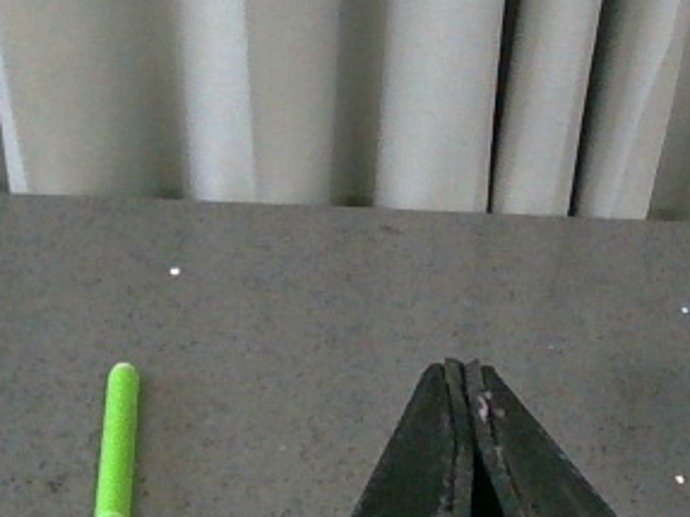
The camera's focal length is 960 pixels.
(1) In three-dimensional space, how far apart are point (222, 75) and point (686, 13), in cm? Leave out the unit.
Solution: 28.8
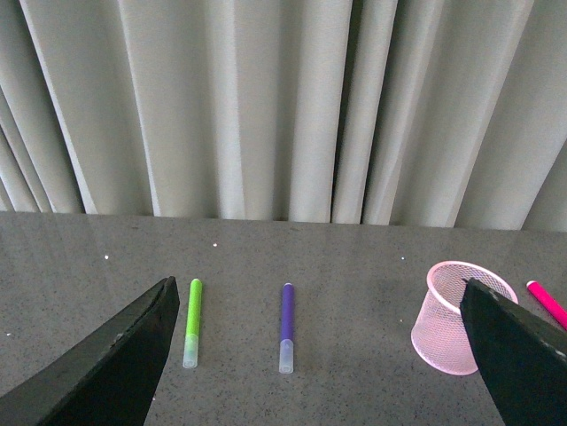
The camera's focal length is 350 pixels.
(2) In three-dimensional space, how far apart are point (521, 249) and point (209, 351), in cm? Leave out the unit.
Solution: 56.2
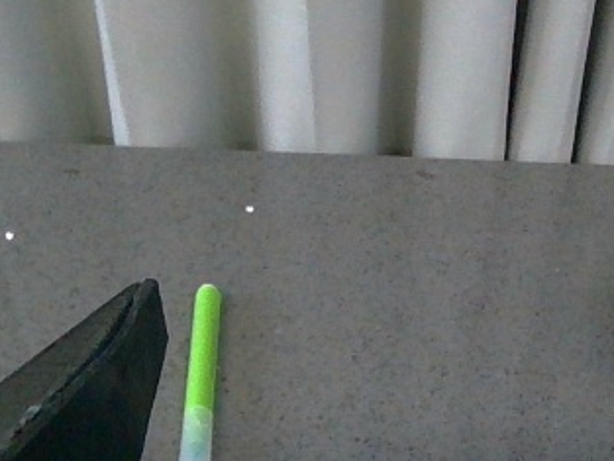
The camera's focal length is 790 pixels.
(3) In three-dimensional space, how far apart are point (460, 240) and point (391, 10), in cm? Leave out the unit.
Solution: 19.3
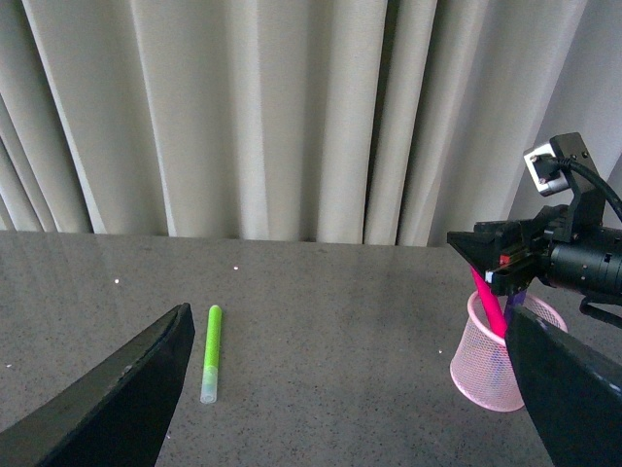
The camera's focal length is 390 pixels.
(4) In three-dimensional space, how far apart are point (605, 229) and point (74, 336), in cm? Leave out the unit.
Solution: 54.5
